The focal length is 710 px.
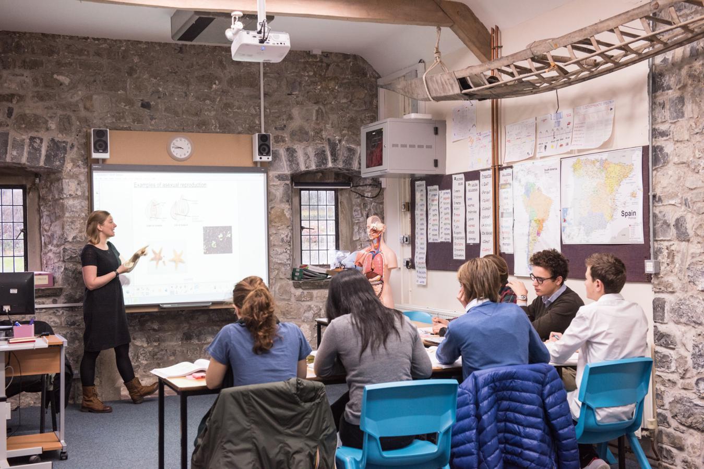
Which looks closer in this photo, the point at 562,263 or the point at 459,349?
the point at 459,349

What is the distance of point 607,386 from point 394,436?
1070 millimetres

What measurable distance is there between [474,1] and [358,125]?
2.14 meters

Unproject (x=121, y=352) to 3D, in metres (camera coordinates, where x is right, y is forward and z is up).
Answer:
(-1.99, 6.18, -1.02)

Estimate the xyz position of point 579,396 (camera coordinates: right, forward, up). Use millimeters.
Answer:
(1062, 3330, -756)

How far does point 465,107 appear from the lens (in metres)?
6.20

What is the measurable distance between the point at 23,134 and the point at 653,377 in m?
5.39

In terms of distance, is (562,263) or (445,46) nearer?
(562,263)

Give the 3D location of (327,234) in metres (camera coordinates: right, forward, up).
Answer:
(-0.26, 7.63, 0.00)

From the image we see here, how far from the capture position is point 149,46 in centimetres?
673

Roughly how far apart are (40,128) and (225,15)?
214cm

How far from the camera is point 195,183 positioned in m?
6.75

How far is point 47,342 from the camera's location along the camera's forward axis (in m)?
4.77

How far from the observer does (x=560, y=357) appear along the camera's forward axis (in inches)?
143

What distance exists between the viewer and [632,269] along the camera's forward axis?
14.6 ft

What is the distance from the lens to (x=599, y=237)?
4.71m

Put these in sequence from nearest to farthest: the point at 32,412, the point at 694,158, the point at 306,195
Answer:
1. the point at 694,158
2. the point at 32,412
3. the point at 306,195

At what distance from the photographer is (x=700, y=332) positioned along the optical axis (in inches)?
158

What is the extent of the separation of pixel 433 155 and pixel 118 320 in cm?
314

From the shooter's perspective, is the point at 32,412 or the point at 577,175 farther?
the point at 32,412

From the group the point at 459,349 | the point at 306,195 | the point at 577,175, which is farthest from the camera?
the point at 306,195

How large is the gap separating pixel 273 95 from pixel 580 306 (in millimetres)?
4029

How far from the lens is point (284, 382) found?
2.82m
